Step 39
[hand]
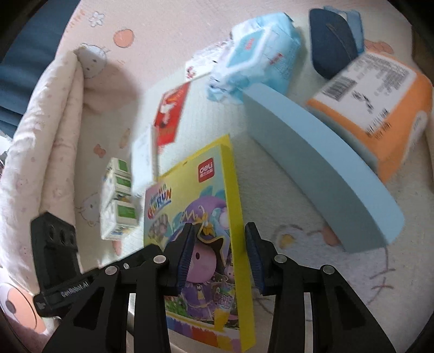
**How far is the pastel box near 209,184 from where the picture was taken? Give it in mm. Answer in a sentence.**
The camera depth at the pastel box near 209,184 is 128 mm.

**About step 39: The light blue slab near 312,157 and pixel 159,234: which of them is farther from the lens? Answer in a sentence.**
Comparing the light blue slab near 312,157 with pixel 159,234, the object at greater depth is pixel 159,234.

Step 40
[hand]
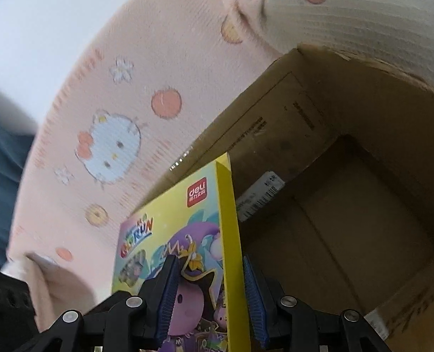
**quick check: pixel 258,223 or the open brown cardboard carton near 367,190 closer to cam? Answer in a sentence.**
Of pixel 258,223 and the open brown cardboard carton near 367,190, the camera is closer to the open brown cardboard carton near 367,190.

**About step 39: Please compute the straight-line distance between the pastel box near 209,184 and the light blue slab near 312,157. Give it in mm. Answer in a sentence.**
The vector from the pastel box near 209,184 to the light blue slab near 312,157 has a length of 77 mm.

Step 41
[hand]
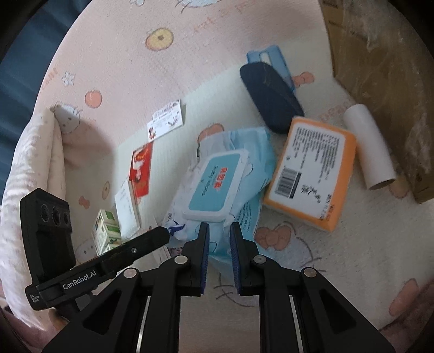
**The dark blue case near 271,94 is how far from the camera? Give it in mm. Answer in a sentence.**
The distance between the lens and the dark blue case near 271,94 is 196 mm.

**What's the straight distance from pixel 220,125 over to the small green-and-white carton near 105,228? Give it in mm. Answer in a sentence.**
The vector from pixel 220,125 to the small green-and-white carton near 105,228 has a length of 324 mm.

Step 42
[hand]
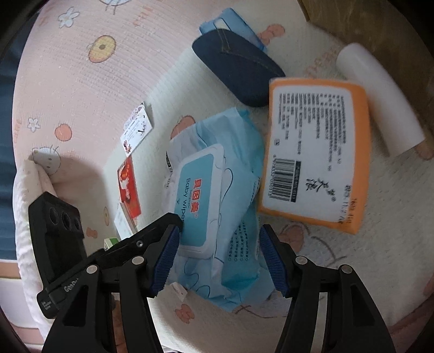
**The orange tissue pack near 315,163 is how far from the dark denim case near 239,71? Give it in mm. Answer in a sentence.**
As the crow flies, the dark denim case near 239,71 to the orange tissue pack near 315,163 is 120 mm.

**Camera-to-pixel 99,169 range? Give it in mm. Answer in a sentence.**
The estimated depth of pixel 99,169 from the camera is 432 mm.

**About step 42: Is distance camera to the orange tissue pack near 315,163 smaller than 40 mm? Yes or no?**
No

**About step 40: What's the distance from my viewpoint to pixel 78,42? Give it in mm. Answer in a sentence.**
The camera's distance to pixel 78,42 comes out to 340 mm.

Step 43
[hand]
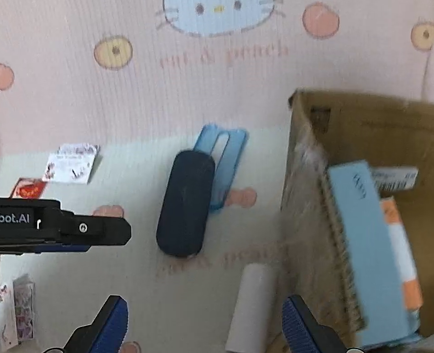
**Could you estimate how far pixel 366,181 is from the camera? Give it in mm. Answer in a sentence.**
The estimated depth of pixel 366,181 from the camera is 215 mm.

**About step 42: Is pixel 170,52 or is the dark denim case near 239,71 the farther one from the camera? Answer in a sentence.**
Given pixel 170,52 and the dark denim case near 239,71, the farther one from the lens is pixel 170,52.

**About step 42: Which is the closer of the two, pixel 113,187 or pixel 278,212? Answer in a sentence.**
Of pixel 113,187 and pixel 278,212, the shallower in depth is pixel 278,212.

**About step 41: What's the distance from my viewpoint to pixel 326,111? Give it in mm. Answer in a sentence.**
The distance from the camera to pixel 326,111 is 174 mm.

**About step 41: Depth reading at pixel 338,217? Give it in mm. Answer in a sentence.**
Relative to the camera, pixel 338,217 sits at a depth of 118 mm.

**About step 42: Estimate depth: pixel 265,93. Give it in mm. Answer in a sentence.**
Along the camera's viewing axis, pixel 265,93 is 134 mm out.

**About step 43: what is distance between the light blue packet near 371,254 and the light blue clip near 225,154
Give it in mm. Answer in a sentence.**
Taking depth into account, the light blue packet near 371,254 and the light blue clip near 225,154 are 292 mm apart.

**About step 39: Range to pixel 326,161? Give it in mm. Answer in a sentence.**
The camera sees pixel 326,161 at a depth of 78 mm.

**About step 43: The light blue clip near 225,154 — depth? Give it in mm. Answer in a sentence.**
The camera's distance to the light blue clip near 225,154 comes out to 435 mm.

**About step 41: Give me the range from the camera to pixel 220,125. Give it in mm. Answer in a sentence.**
The range from the camera to pixel 220,125 is 257 mm.

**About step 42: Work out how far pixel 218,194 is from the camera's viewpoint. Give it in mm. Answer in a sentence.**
The distance from the camera to pixel 218,194 is 116 mm.

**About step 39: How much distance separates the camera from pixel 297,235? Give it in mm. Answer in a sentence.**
Pixel 297,235 is at a depth of 120 mm.

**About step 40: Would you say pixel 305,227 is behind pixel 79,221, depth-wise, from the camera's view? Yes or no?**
No

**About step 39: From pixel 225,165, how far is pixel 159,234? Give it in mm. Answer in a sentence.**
The Euclidean distance from pixel 225,165 to pixel 159,234 measures 94 mm.

